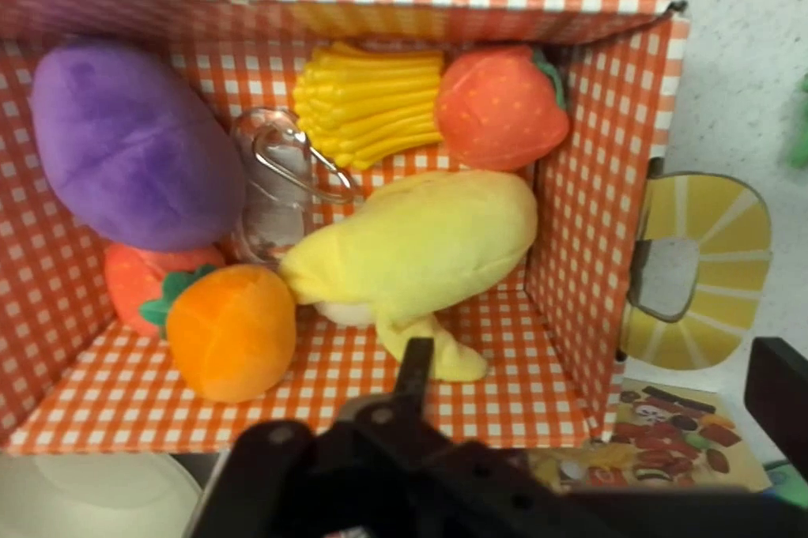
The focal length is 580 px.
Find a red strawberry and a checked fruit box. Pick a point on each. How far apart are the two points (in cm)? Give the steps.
Red strawberry: at (499, 108), depth: about 22.1 cm
Checked fruit box: at (598, 198), depth: about 22.7 cm
Difference in the image plane: about 5.2 cm
Depth difference = 22.7 - 22.1 = 0.6 cm
Distance = sqrt(difference in the image plane^2 + depth difference^2) = sqrt(5.2^2 + 0.6^2) = 5.2 cm
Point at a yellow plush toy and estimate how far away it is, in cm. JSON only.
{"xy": [421, 240], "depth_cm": 24.2}
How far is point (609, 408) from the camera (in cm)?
24.6
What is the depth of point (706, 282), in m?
0.204
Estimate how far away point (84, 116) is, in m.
0.205
